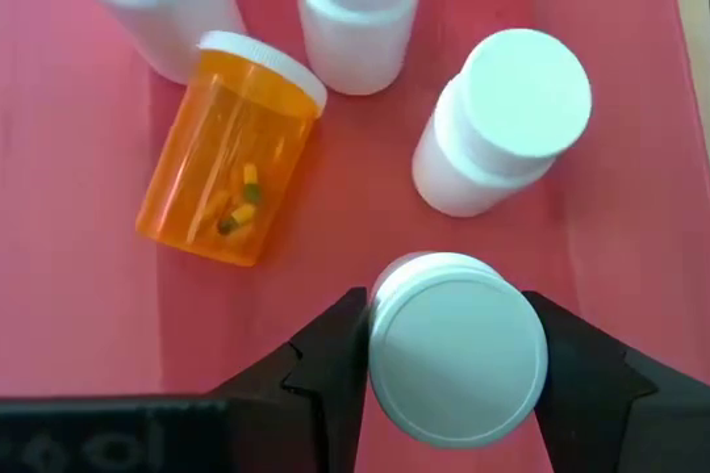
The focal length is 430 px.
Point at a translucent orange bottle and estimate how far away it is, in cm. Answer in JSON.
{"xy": [232, 155], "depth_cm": 13.6}
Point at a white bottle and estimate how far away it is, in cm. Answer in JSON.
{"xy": [456, 344], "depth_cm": 8.0}
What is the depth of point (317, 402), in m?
0.061
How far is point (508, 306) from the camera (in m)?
0.081
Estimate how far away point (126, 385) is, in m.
0.153
